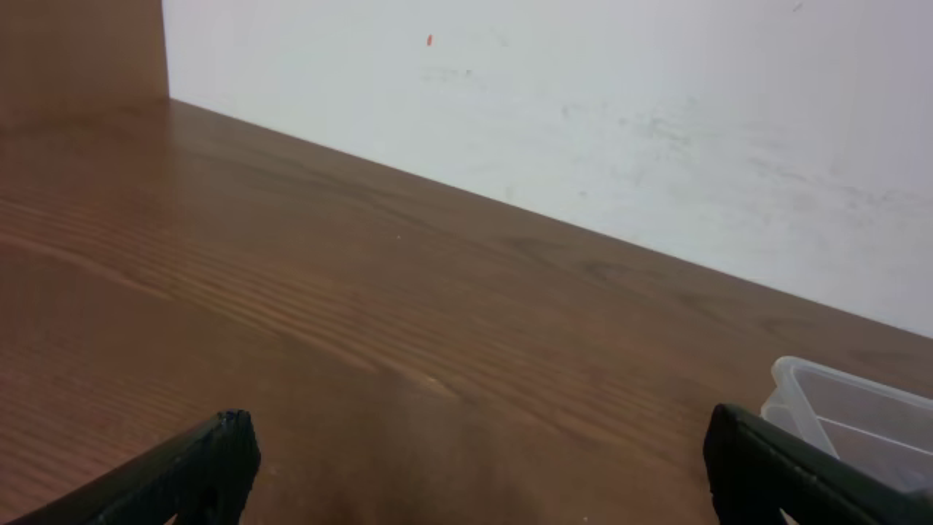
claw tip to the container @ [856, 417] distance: 30.7 centimeters
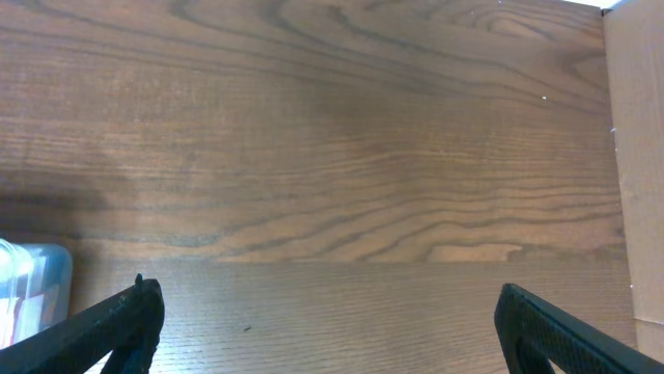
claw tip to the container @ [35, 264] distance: 26.1 centimeters
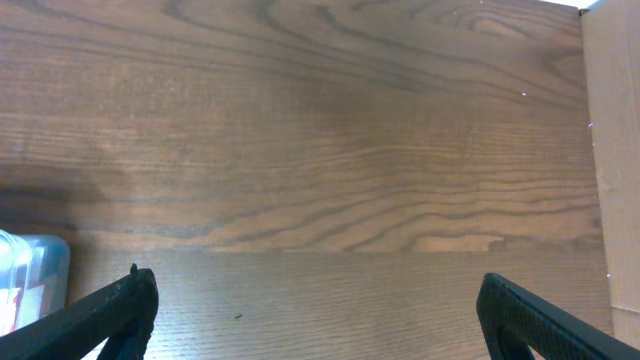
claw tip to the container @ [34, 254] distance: 26.1 centimeters
